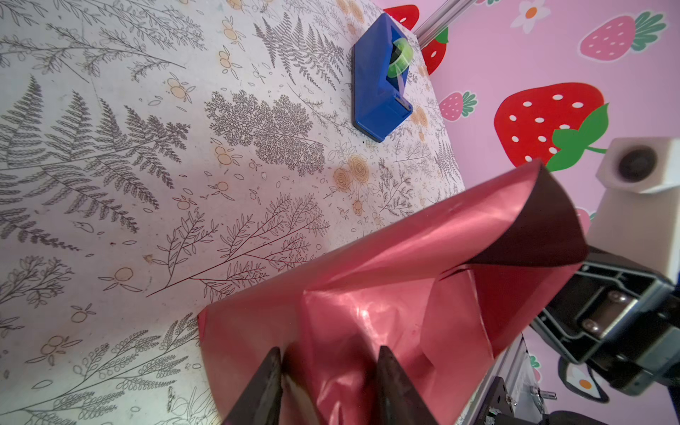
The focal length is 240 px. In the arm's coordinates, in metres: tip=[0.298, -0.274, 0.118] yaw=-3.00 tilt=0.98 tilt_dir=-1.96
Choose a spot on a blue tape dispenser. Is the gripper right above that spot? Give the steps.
Blue tape dispenser: pixel (383, 50)
Where the gripper would land: (327, 361)
Gap right in the picture ≈ 0.140 m
Gap up in the picture ≈ 0.335 m
Picture right, in the arm's axes = (cos(yaw), sin(yaw)) = (cos(-3.00), sin(-3.00)) = (-0.990, -0.141)
Picture up, in the arm's axes = (-sin(yaw), cos(yaw)) = (0.141, -0.990)
Move = gap right × picture right + gap up × picture up = 0.140 × (-0.990, -0.141) + 0.335 × (0.141, -0.990) = (-0.091, -0.351) m
Target = tip + move = (0.298, -0.274) + (-0.091, -0.351) = (0.207, -0.625) m
Distance to move = √((-0.091)² + (-0.351)²) = 0.363 m
Lined up (within 0.02 m)? 0.363 ≥ 0.02, so no
